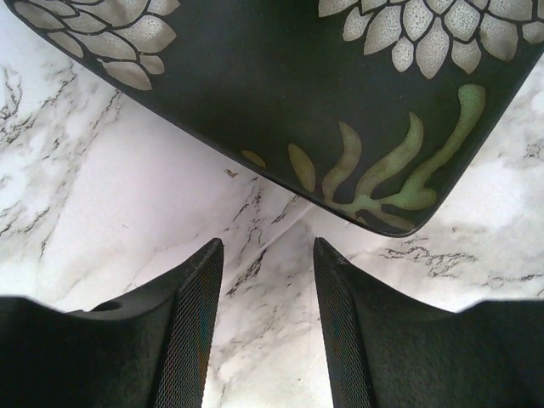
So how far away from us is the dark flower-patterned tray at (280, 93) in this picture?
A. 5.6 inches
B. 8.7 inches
A
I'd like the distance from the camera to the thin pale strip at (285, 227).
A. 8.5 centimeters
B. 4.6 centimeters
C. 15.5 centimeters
C
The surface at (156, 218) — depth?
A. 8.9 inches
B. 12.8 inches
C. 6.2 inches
C
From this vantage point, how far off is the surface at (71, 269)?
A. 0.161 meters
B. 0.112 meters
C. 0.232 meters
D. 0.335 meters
A
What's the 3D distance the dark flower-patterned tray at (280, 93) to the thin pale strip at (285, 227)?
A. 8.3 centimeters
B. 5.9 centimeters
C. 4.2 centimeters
B
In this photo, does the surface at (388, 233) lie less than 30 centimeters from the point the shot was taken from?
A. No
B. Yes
B
